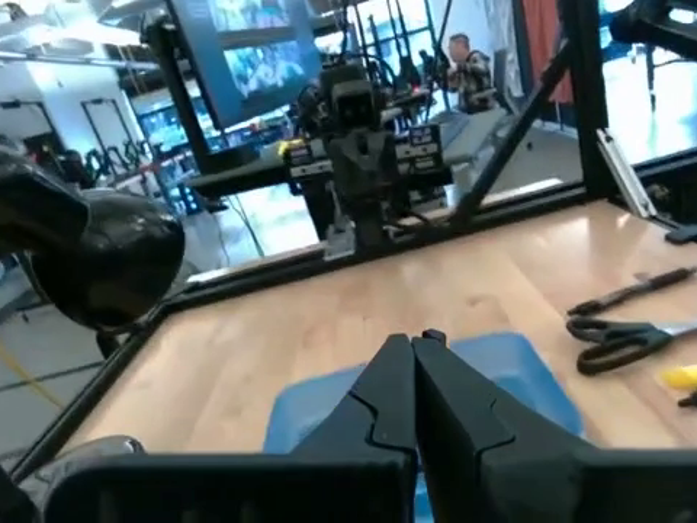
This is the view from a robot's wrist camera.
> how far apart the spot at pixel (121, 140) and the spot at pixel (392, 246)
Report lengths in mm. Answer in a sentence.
The distance from the spot at pixel (121, 140) to the spot at pixel (392, 246) is 4566 millimetres.
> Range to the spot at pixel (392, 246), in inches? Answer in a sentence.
The camera is separated from the spot at pixel (392, 246) by 31.0 inches.
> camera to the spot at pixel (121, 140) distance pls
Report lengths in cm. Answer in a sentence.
Measured from the camera, the spot at pixel (121, 140) is 458.5 centimetres away.
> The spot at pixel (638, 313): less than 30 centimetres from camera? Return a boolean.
false
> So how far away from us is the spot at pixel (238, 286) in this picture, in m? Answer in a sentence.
The spot at pixel (238, 286) sits 0.841 metres from the camera.
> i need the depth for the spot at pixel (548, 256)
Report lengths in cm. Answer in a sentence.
From the lens, the spot at pixel (548, 256) is about 61.5 centimetres away.
